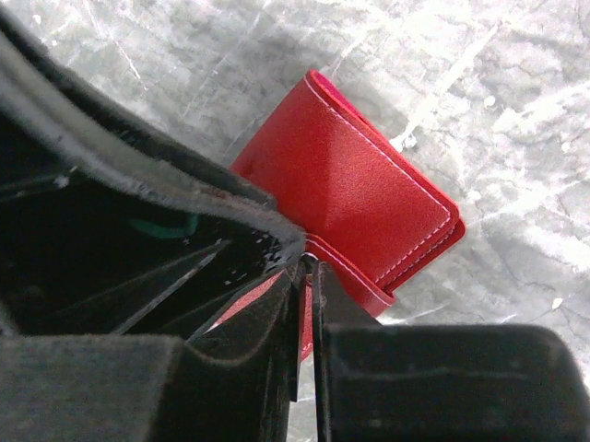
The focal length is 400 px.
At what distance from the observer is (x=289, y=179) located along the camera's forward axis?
0.473 ft

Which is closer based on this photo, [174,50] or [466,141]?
[466,141]

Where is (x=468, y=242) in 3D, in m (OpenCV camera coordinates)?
(0.065, 0.008, 0.145)

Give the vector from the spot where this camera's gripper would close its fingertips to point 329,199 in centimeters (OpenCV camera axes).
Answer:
(0.7, -2.6, -0.7)

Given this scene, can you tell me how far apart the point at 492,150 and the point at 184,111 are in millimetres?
119

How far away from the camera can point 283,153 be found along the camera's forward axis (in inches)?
5.61

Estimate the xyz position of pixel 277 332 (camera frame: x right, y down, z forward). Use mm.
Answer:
(-3, 23, 84)

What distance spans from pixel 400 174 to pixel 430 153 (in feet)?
0.053

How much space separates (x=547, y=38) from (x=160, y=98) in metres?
0.142

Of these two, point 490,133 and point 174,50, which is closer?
point 490,133

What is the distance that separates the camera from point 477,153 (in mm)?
134

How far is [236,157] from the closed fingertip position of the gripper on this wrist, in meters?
0.051

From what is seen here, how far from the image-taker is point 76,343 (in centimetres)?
3.5

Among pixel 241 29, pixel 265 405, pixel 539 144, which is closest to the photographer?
pixel 265 405

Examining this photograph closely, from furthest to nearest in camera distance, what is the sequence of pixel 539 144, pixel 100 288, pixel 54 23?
1. pixel 54 23
2. pixel 539 144
3. pixel 100 288

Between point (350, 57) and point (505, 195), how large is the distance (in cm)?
7.3

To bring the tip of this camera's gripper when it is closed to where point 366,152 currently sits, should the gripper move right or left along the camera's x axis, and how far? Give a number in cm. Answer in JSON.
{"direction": "right", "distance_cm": 1.9}

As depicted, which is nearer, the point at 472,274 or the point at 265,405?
the point at 265,405

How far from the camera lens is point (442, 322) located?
0.526ft

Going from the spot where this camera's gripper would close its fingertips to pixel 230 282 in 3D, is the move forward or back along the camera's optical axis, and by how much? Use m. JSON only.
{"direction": "back", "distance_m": 0.030}

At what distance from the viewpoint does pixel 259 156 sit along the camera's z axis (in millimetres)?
147

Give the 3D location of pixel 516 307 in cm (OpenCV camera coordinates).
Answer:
(8.5, 3.3, 14.7)

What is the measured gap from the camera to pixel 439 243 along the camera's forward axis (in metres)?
0.138

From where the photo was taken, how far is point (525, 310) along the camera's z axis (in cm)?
14.7

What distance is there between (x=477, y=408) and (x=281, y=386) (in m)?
0.063

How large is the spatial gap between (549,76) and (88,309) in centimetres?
14.5

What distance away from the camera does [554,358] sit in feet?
0.101
